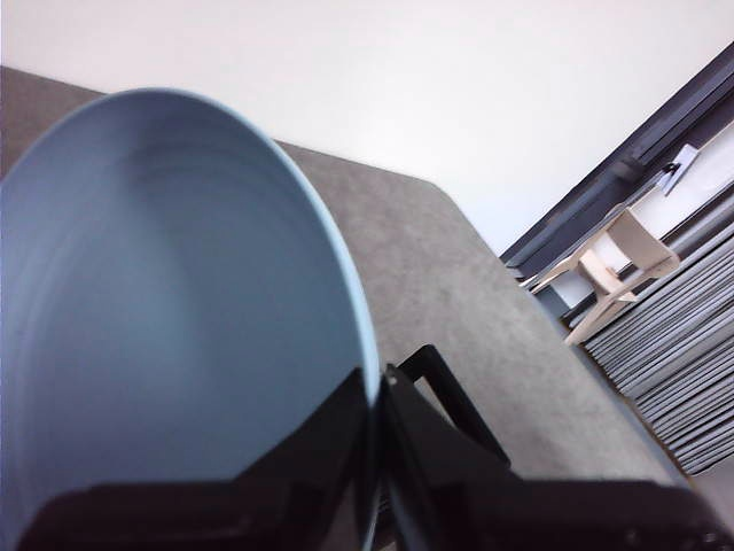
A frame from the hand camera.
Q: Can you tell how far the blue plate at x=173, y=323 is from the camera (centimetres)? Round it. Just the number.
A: 18
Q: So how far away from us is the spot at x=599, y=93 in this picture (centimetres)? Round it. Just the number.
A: 110
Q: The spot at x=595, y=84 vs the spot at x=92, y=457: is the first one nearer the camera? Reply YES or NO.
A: NO
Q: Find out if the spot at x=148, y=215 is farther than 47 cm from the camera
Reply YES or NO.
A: NO
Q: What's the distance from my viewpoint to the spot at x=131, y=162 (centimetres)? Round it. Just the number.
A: 18
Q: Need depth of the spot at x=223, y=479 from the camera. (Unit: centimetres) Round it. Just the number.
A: 17
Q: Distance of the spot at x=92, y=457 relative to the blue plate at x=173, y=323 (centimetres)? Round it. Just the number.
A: 6
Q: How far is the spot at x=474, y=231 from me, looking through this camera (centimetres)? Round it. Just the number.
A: 99
